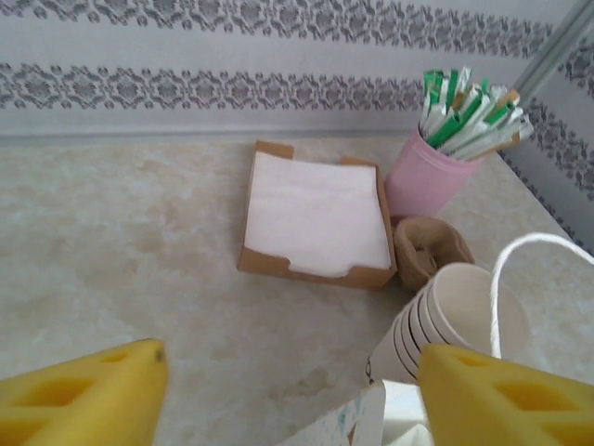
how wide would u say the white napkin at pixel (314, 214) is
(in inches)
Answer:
That'd be about 7.7 in.
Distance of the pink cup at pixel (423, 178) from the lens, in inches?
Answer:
I'd say 20.8 in.
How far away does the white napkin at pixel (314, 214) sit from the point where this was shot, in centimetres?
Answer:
It's 52.7 cm away.
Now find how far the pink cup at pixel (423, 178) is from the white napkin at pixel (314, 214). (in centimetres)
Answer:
16.7 cm or so.
